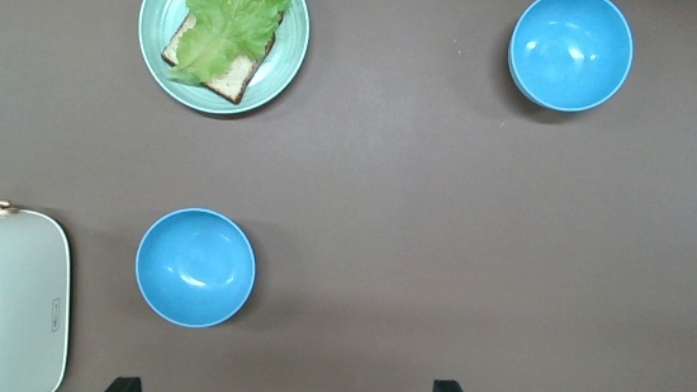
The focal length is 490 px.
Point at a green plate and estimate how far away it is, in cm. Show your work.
Position in the image: (162, 12)
Endpoints: (140, 27), (308, 27)
Size in pixels = 308 - 140 = 168 px
Actual size: about 19.9 cm
Depth = focal length * actual size / size in pixels = 490 * 19.9 / 168 = 58.0 cm
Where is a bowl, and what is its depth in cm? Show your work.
Position in the image: (572, 39)
Endpoints: (517, 23), (625, 77)
Size in pixels = sqrt((625 - 517)^2 + (77 - 23)^2) = 121 px
Actual size: about 13.4 cm
Depth = focal length * actual size / size in pixels = 490 * 13.4 / 121 = 54.3 cm
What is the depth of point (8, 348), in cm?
48.8
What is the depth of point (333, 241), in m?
0.60
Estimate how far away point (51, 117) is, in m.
0.60
